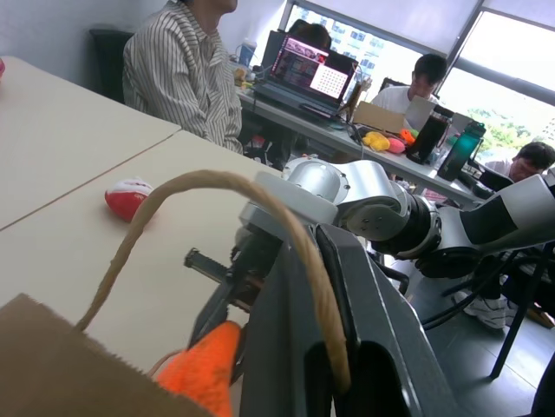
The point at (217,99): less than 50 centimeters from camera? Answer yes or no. No
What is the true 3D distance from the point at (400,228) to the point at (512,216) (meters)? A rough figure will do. Around 0.11 meters.
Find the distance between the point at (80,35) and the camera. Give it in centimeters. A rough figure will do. About 92 centimeters from the camera.
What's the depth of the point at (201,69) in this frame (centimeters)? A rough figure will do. The point at (201,69) sits about 101 centimeters away.
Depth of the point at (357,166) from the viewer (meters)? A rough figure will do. The point at (357,166) sits about 0.31 meters away.
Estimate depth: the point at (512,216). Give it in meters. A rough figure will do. That's 0.33 meters.
